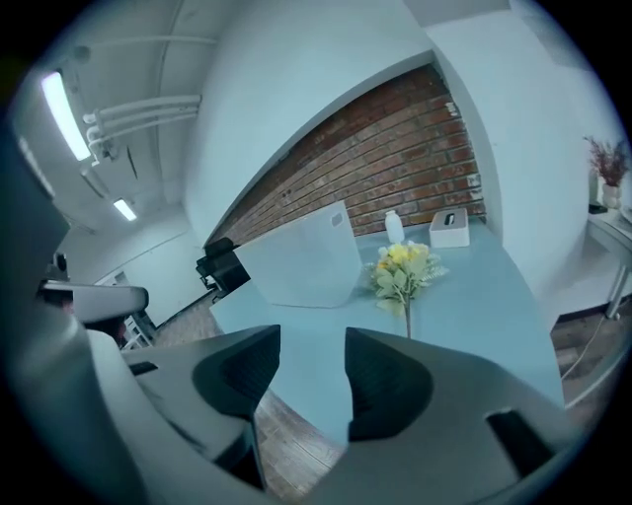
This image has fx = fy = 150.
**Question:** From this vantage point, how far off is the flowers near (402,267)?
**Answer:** 27.1 cm.

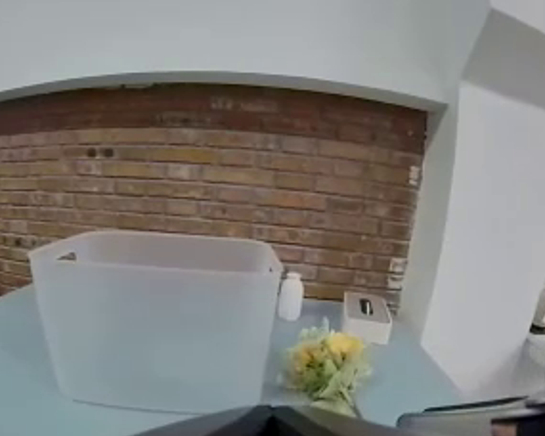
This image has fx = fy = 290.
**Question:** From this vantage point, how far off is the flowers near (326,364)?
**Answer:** 40.4 cm.

